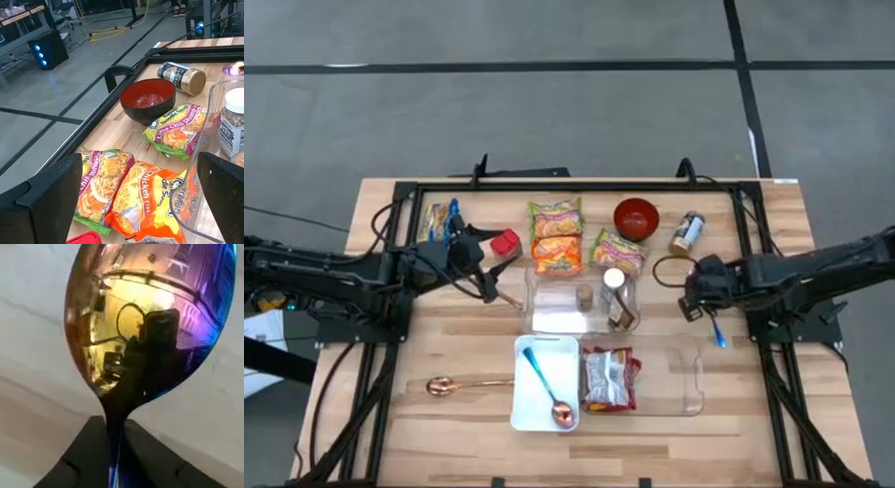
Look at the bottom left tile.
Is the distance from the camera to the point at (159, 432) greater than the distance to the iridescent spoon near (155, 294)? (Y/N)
Y
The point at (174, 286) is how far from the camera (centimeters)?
Its depth is about 9.0 cm.
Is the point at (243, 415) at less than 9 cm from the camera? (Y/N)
N
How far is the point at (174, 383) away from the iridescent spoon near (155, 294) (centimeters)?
I'd say 2.5 cm.
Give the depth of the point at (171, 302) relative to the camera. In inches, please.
Its depth is about 3.6 in.
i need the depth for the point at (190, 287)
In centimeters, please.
9.1 cm or so.
